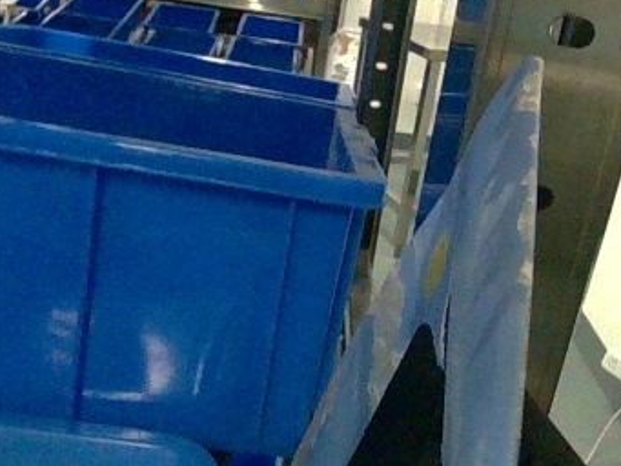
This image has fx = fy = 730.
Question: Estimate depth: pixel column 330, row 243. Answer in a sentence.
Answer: It's roughly 391 mm from the lens.

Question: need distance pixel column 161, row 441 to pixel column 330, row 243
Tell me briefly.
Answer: About 140 mm apart.

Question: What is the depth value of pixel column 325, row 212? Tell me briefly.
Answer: Somewhere near 383 mm.

